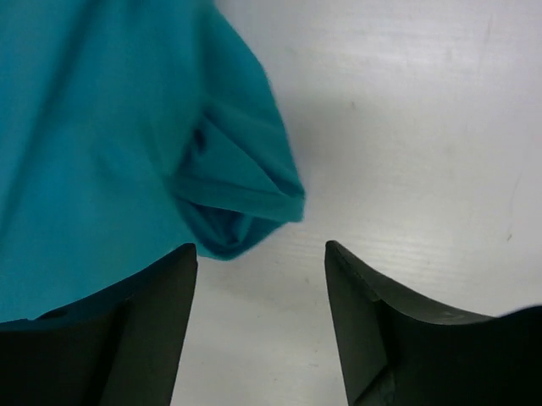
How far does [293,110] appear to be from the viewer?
19.8 cm

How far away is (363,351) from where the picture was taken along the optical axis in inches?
3.28

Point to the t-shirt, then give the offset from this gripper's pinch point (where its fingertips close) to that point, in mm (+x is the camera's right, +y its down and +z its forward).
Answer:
(101, 152), offset (-108, -54, 71)

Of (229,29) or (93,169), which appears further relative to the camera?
(93,169)

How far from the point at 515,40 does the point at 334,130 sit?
3.96 inches

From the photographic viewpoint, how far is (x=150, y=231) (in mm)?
233

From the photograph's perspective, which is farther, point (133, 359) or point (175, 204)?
point (175, 204)

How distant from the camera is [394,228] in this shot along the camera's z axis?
0.211 m

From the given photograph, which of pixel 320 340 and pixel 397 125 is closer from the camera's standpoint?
pixel 397 125

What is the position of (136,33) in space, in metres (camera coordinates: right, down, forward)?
(-0.079, -0.100, 0.192)

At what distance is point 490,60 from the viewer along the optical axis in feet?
0.569

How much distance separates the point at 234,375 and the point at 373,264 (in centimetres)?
15.1

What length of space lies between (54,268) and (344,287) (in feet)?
0.792

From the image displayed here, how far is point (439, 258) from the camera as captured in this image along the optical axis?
21.3 cm

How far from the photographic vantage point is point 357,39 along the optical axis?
0.180m

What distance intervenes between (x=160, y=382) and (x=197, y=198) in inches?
5.24

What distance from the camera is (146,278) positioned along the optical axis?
10.0cm

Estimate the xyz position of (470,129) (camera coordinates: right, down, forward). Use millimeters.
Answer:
(111, -42, 186)
